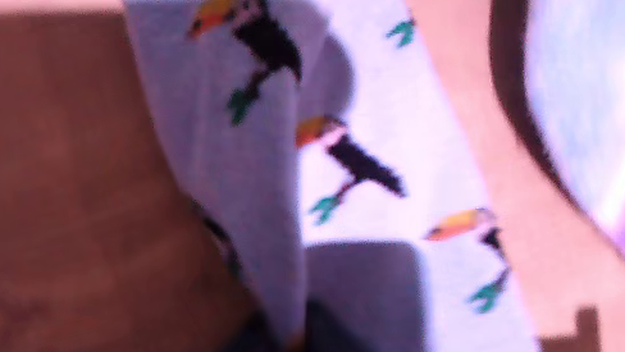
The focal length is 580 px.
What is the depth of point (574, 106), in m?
0.124
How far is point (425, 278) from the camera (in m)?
0.127
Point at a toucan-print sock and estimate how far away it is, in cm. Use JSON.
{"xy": [309, 132], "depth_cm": 12.6}
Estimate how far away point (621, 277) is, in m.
0.143
